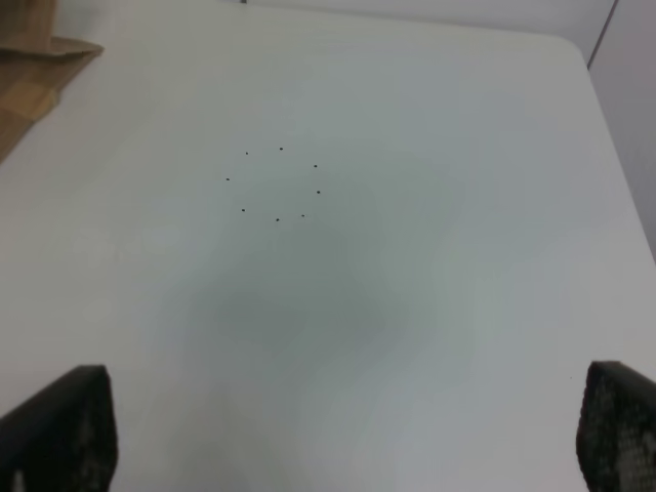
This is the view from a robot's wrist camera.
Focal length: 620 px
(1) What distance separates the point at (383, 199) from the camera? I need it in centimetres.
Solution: 52.2
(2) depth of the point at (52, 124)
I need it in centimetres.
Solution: 55.1
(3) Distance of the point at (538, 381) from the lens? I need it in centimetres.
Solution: 42.1
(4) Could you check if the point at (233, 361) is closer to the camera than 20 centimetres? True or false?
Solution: false
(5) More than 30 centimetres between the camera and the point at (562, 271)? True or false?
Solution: true
